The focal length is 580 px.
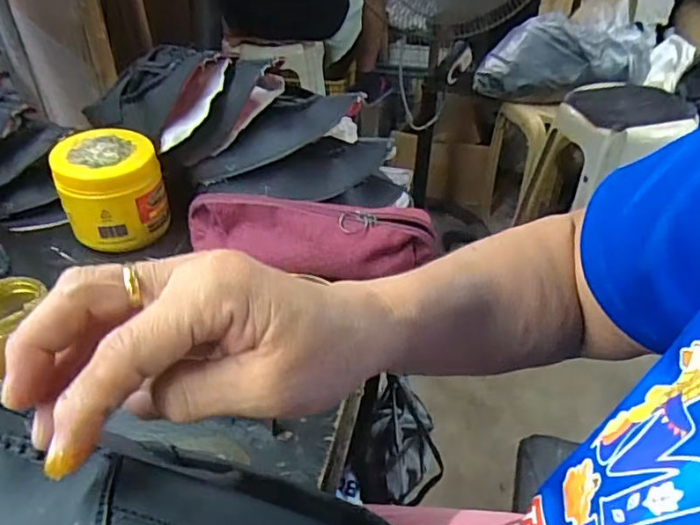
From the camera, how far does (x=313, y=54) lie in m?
1.727

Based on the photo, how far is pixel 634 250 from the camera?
0.938ft

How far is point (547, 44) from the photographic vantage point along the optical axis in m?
1.491

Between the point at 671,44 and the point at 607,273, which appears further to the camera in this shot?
the point at 671,44

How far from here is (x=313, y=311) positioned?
0.218 meters

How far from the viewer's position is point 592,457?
244mm

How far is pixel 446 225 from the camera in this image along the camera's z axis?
1.825 metres

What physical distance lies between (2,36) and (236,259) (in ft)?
7.794

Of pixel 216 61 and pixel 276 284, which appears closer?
pixel 276 284

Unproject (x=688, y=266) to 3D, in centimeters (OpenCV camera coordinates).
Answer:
(14.6, 0.2, 25.2)

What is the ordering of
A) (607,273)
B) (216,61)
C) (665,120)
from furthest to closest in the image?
(665,120) > (216,61) > (607,273)

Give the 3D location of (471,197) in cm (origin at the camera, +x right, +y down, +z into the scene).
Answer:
(40.5, -21.6, 195.3)

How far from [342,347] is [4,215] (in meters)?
0.528

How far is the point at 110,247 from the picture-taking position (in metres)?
0.562

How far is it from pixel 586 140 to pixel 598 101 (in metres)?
0.140

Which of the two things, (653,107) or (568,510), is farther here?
(653,107)

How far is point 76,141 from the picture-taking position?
1.833 feet

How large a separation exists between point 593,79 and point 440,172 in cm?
56.4

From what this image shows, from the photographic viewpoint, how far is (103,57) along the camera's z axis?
1362 millimetres

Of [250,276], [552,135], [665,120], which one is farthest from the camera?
[552,135]

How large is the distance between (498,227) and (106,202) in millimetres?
1682

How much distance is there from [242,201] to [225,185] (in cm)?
8.1

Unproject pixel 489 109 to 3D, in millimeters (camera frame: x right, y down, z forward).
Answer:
(509, -560, 2161)
